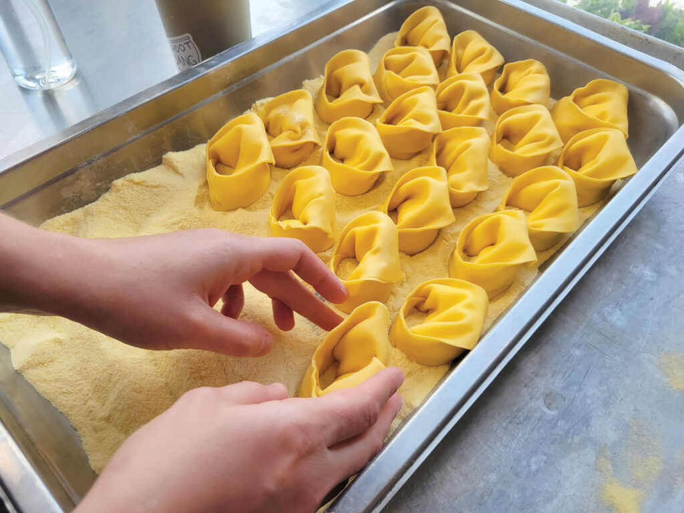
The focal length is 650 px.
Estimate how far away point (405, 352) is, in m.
0.37
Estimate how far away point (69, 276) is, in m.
0.29
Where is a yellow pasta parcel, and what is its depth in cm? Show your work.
Pixel: (238, 163)
Opposite edges: (228, 209), (249, 113)
Size in pixels = √((249 - 228)² + (209 - 113)²) = 98 px
Physical size ≈ 6.6 cm
Depth = focal length × physical size / size in pixels = 650 × 6.6 / 98 = 43.8 cm
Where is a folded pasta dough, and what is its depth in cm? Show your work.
Pixel: (369, 258)
Opposite edges: (364, 302), (373, 211)
Size in pixels = √((373 - 364)² + (302 - 211)²) = 91 px
Physical size ≈ 5.5 cm
Depth = focal length × physical size / size in pixels = 650 × 5.5 / 91 = 39.3 cm
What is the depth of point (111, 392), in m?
0.35
